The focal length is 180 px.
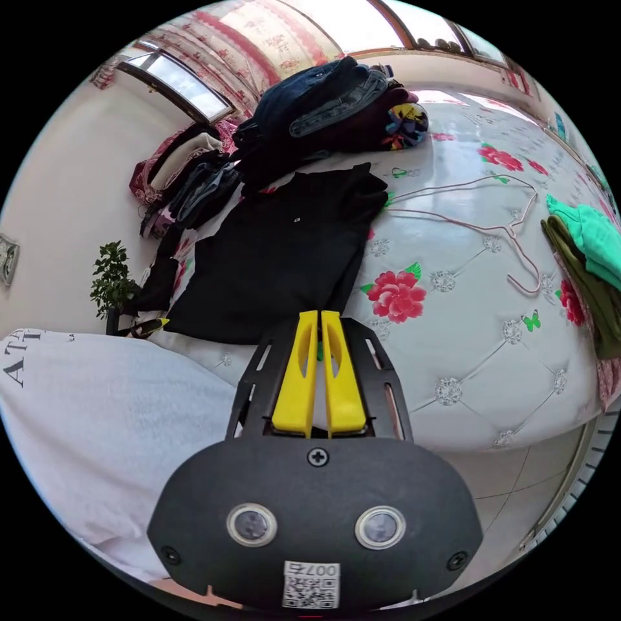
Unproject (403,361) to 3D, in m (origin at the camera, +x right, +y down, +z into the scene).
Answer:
(0.117, 0.057, 0.208)

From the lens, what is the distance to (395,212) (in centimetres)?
28.3

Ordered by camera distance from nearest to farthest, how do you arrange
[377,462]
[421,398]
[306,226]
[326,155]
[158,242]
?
[377,462]
[421,398]
[306,226]
[326,155]
[158,242]

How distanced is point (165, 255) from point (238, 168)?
0.82 meters

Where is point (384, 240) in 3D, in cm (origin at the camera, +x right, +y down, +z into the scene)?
(12.4, -12.7, 27.6)

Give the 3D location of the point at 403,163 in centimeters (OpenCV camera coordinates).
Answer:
(22.7, -37.1, 31.3)

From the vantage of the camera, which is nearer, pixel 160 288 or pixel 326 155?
pixel 326 155

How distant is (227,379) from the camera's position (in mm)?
353

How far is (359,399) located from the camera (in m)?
0.07

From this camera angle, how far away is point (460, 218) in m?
0.22

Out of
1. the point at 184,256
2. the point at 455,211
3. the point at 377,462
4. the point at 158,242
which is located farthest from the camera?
the point at 158,242

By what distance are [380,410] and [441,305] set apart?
213 mm

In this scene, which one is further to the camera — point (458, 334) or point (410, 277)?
point (410, 277)

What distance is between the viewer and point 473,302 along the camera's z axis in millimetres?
183

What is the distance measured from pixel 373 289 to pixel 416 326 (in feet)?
0.28

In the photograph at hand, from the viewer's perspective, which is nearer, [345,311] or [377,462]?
[377,462]

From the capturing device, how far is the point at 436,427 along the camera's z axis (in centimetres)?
16.2

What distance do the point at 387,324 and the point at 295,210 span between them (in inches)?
13.89

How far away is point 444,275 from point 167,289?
36.45 inches

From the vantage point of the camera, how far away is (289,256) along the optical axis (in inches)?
13.87

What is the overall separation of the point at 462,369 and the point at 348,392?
198 mm

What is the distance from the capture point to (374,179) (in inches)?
11.22

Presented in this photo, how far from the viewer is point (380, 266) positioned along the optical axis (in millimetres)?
265
